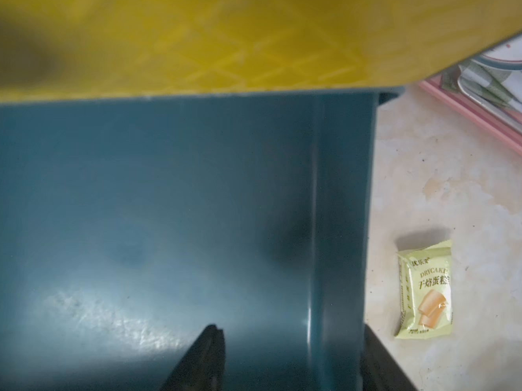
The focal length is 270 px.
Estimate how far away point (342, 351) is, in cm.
9.5
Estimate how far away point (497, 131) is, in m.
0.230
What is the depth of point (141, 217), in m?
0.121
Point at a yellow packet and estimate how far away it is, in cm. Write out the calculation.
Pixel: (425, 289)
Edge pixels: (424, 248), (424, 338)
Apparent size = 338 - 248 = 90 px
Real size: about 7.7 cm
Depth = focal length * real size / apparent size = 270 * 7.7 / 90 = 23.1 cm
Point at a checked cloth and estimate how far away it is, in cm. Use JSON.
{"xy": [515, 85], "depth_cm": 21.9}
